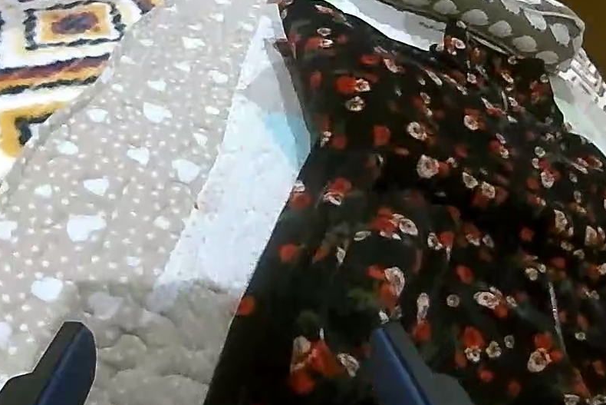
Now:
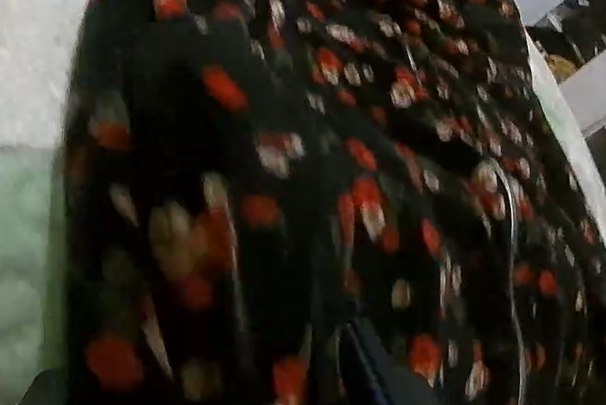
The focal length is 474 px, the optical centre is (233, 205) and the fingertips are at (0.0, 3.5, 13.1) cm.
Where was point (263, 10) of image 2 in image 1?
[410, 310]
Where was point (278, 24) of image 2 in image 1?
[423, 316]
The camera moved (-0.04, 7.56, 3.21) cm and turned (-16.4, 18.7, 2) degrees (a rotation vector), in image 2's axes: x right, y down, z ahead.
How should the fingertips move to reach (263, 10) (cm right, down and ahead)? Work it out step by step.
Same point in image 1: (410, 310)
Lens distortion: too large to triangulate
Depth by eye ~ 20.3 cm
Right of the camera ~ 1.4 cm
Down from the camera ~ -8.9 cm
From the fingertips = (right, down, depth) - fingertips = (1.4, -8.9, 20.3) - (0.0, 3.5, 13.1) = (1.4, -12.4, 7.2) cm
Would closing now pinch that exact spot? no
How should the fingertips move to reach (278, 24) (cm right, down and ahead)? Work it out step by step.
Same point in image 1: (423, 316)
Lens distortion: too large to triangulate
Depth by eye ~ 22.4 cm
Right of the camera ~ 2.2 cm
Down from the camera ~ -9.1 cm
From the fingertips = (right, down, depth) - fingertips = (2.2, -9.1, 22.4) - (0.0, 3.5, 13.1) = (2.2, -12.6, 9.3) cm
Would closing now pinch that exact spot? no
